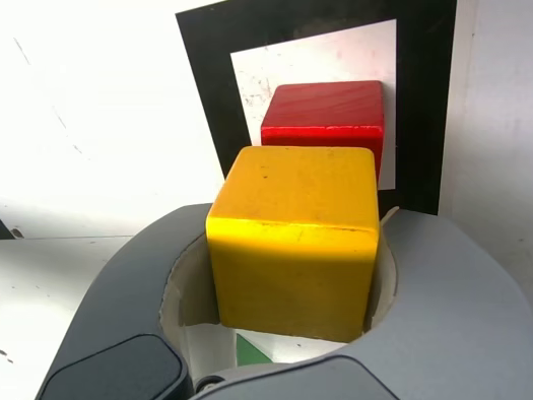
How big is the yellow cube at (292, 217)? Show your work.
Real size ≈ 5.2 cm
Endpoints: (288, 334), (296, 147)
Size in the image = √((296 − 288)² + (334 − 147)²) = 187 px
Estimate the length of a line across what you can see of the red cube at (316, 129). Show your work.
Real size ≈ 3.8 cm
Endpoints: (261, 129), (383, 129)
Size in the image = 383 − 261 = 122 px
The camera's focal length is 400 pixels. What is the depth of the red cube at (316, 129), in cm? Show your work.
Distance = focal length × real size / size in the image = 400 × 3.8 / 122 = 12.5 cm
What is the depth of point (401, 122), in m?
0.16
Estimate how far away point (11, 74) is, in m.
0.19
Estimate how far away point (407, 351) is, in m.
0.06
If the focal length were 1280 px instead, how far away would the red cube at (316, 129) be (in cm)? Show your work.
Distance = focal length × real size / size in the image = 1280 × 3.8 / 122 = 39.9 cm
